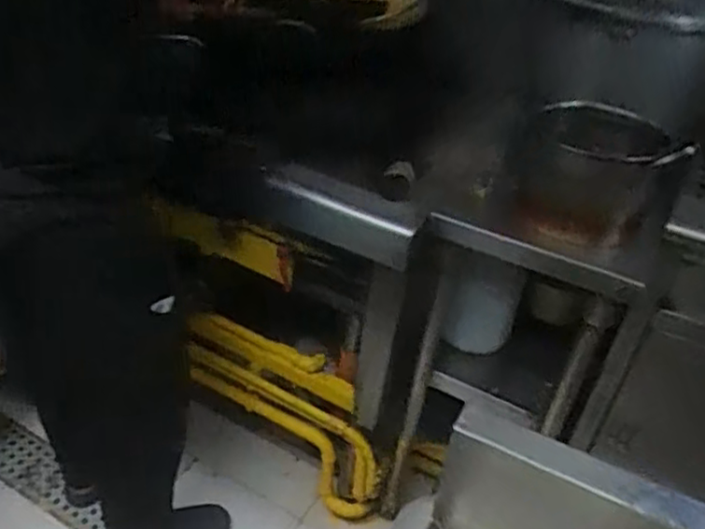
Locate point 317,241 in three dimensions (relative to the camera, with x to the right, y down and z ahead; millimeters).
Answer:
(-61, -40, 1220)

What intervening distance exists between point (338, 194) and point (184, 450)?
807mm

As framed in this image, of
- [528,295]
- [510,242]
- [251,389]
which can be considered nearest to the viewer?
[510,242]

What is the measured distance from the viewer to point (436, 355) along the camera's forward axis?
1.29m

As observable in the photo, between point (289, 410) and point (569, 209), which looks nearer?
point (569, 209)

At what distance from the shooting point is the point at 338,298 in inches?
50.62

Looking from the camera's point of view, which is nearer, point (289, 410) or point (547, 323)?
point (547, 323)

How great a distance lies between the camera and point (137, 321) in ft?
5.10

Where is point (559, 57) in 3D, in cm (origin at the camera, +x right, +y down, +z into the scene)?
(37.7, -37.7, 127.4)

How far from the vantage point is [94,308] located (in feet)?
5.07

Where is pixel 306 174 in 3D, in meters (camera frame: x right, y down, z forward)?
(-0.074, -0.146, 1.118)

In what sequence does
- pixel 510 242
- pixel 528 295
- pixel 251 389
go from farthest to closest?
pixel 251 389
pixel 528 295
pixel 510 242

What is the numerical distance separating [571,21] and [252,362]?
2.921 ft

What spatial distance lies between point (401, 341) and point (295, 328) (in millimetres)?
239

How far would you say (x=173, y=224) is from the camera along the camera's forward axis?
1.35m

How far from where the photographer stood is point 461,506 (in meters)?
0.67

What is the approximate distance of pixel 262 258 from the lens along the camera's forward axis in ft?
4.29

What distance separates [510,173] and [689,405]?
517mm

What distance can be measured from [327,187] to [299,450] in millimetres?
710

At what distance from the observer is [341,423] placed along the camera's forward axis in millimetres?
1411

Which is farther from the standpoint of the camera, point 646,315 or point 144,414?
point 144,414

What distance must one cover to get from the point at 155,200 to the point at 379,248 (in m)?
0.46

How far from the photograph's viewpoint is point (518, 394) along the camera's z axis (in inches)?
51.36
